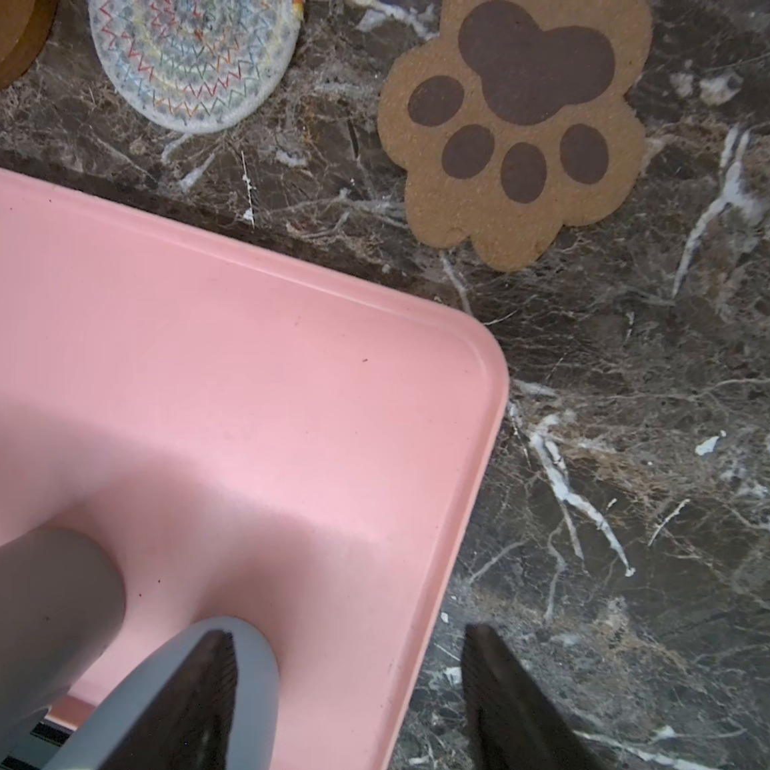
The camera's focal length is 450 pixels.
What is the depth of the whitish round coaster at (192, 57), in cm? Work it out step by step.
True size ≈ 9.1 cm
Edge pixels: (103, 66), (286, 66)
Size in pixels = 286 - 103 = 183 px
Depth = focal length × true size / size in pixels = 450 × 9.1 / 183 = 22.4 cm
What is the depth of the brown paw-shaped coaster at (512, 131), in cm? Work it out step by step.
True size ≈ 11.5 cm
Edge pixels: (380, 135), (643, 135)
Size in pixels = 643 - 380 = 263 px
Depth = focal length × true size / size in pixels = 450 × 11.5 / 263 = 19.7 cm
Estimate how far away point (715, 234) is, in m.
0.201
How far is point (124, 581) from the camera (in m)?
0.254
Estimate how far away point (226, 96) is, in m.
0.212
